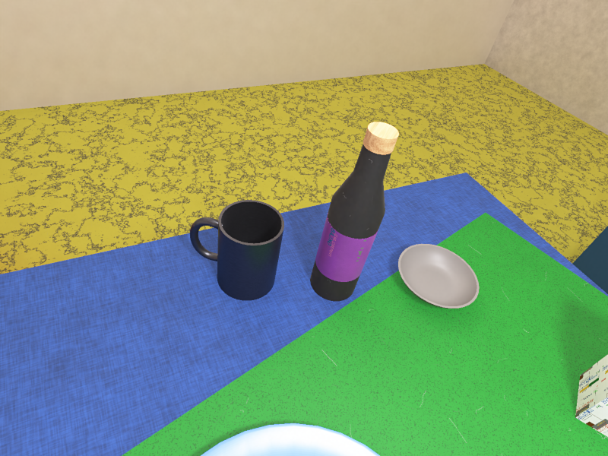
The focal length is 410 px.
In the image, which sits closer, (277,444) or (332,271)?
(277,444)

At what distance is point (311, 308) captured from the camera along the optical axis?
50.6 cm

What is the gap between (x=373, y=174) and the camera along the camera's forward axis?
1.310ft

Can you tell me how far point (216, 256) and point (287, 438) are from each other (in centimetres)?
22.5

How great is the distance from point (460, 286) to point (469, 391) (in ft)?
0.483

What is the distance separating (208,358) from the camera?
438 millimetres

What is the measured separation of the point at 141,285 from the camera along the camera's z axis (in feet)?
1.609

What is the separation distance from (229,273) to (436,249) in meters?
0.301

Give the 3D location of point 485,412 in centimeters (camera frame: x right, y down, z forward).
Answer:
(19.7, 20.0, 44.3)

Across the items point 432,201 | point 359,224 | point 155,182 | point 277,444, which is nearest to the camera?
point 277,444

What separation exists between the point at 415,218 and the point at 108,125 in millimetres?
2085

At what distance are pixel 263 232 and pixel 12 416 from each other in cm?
30.4

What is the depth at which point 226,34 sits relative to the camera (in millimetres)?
2504

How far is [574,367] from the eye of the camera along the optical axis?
504 mm

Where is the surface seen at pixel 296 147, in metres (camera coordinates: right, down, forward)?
(-0.042, -0.467, 2.375)

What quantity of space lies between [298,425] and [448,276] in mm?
307

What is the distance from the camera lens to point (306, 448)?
375 millimetres

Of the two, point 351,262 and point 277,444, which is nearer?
point 277,444

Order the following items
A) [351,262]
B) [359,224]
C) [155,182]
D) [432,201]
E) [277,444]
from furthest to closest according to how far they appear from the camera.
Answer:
[155,182], [432,201], [351,262], [359,224], [277,444]

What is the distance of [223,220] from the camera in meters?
0.467

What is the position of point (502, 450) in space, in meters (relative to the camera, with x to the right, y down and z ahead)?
(0.203, 0.227, 0.417)

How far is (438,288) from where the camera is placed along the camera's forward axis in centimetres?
55.7
